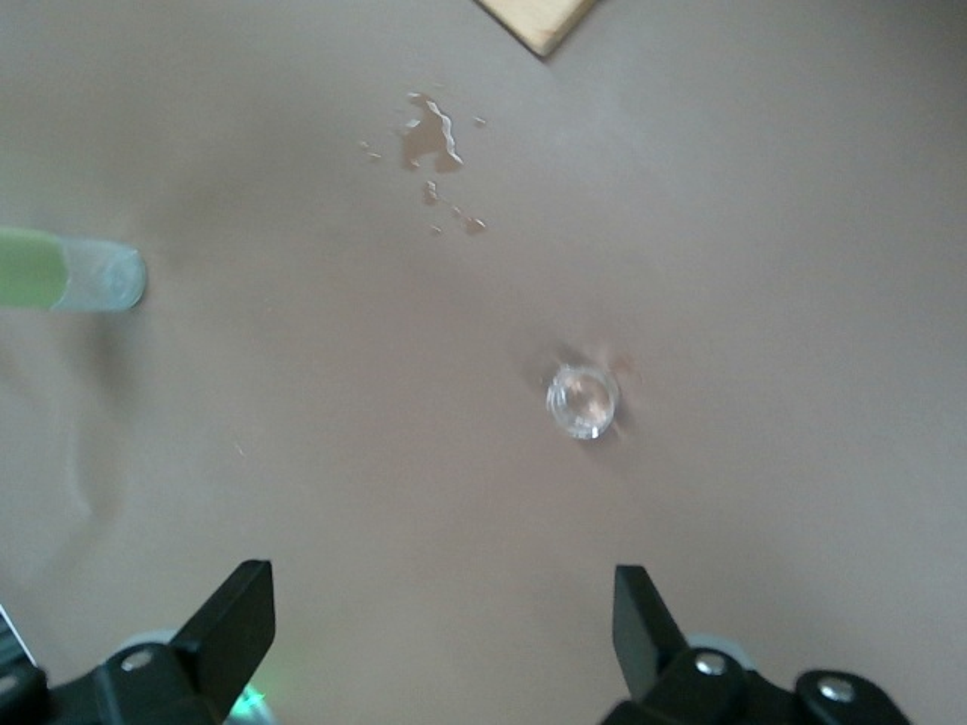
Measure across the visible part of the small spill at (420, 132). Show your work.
True span ≈ 4.5 cm
Endpoints: (402, 132), (451, 132)
Span in pixels = 451 - 402 = 49 px
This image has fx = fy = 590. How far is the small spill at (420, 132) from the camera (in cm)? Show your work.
Depth = focal length · true span / span in pixels = 590 · 4.5 / 49 = 54.2 cm
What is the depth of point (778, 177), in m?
0.418
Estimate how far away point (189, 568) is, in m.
0.627
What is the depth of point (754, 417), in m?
0.435
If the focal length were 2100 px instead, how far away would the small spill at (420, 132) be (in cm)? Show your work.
Depth = focal length · true span / span in pixels = 2100 · 4.5 / 49 = 192.9 cm
